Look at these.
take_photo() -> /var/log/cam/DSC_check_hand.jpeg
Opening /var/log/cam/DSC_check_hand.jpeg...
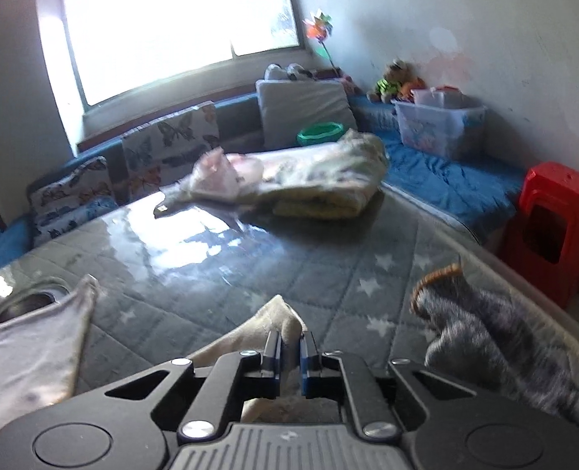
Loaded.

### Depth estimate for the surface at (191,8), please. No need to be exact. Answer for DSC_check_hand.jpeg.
212 centimeters

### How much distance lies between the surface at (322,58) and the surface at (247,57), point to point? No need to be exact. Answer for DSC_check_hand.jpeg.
65 centimeters

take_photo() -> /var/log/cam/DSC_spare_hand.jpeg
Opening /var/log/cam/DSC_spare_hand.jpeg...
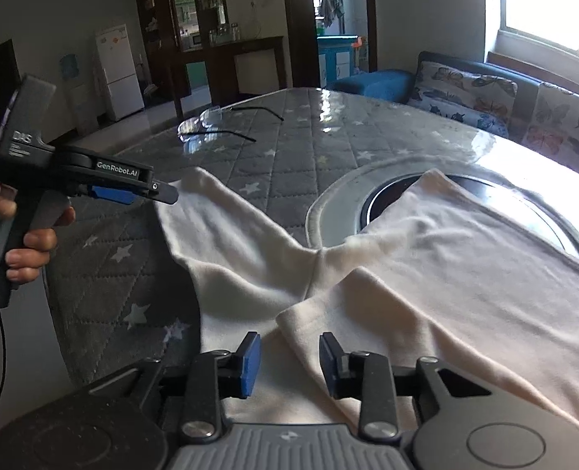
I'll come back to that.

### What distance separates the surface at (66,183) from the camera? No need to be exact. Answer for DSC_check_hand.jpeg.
154 centimeters

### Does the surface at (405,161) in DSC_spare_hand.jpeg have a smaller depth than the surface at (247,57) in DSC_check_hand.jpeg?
yes

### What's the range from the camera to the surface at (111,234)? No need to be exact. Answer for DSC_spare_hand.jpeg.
31 centimeters

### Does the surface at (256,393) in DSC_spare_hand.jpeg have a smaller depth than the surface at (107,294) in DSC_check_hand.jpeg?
yes

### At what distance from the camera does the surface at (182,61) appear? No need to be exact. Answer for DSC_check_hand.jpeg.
232 centimeters

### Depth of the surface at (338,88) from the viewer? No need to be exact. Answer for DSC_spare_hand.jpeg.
141 centimeters

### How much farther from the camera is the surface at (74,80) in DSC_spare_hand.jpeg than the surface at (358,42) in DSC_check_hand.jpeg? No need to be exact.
152 centimeters

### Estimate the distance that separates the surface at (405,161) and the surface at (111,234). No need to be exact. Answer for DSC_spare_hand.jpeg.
37 centimeters

